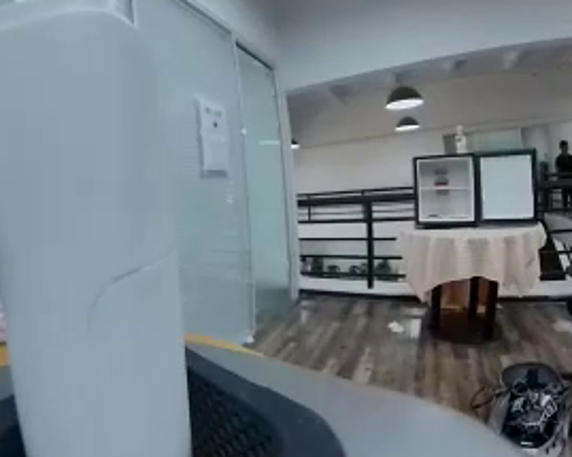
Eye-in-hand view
As far as I can tell, the spot at pixel x=186, y=166 is 5.4 feet from the camera.
The spot at pixel x=356, y=41 is at a depth of 9.6 feet.
The spot at pixel x=343, y=302 lies at roughly 10.5 feet from the camera.
